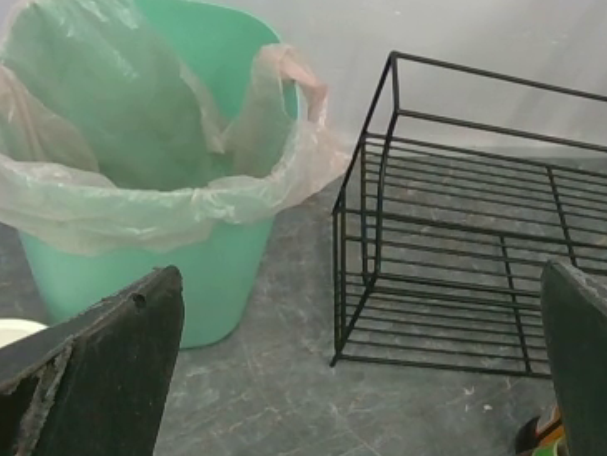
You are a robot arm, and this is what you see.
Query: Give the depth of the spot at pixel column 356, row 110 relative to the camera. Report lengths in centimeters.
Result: ~83.8 centimetres
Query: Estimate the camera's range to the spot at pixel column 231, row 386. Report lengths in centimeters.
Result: ~63.4 centimetres
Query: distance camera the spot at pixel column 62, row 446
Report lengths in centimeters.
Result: ~9.6 centimetres
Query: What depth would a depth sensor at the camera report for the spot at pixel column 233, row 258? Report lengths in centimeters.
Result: ~52.6 centimetres
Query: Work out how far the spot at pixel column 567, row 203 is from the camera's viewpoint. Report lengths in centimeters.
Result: ~86.5 centimetres
